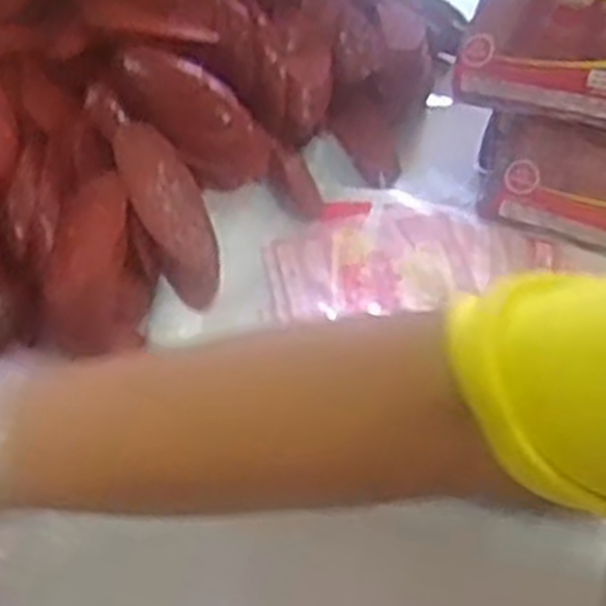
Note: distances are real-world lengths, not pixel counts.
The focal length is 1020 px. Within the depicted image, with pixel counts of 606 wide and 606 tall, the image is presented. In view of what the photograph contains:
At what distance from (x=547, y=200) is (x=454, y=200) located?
61mm

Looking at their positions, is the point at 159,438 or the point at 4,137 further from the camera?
the point at 4,137

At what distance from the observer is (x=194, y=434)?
0.342 metres

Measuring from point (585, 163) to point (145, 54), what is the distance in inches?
11.32

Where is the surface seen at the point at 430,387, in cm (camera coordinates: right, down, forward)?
(4.4, 2.9, 34.9)

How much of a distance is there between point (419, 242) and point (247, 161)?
11.6cm

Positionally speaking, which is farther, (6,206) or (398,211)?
(398,211)

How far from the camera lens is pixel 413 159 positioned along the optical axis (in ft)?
2.449

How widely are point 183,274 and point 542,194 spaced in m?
0.239

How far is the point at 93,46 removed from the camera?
65.1cm

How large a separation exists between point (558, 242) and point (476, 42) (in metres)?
0.140

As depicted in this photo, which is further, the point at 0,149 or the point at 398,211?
the point at 398,211

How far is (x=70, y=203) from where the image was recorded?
2.018ft

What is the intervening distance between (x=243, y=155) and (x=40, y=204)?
0.396 feet

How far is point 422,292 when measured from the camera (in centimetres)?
60.6

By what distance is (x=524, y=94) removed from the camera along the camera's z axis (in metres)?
0.661

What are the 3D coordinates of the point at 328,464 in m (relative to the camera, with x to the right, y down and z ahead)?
(0.009, 0.056, 0.352)

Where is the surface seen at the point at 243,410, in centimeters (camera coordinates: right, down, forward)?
(-2.0, 3.6, 34.5)

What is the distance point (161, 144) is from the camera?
0.612 metres

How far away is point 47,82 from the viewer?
2.148ft

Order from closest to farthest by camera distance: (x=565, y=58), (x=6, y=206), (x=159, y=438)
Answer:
(x=159, y=438) → (x=6, y=206) → (x=565, y=58)

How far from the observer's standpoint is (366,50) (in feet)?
2.406

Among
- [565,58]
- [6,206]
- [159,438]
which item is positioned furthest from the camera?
[565,58]
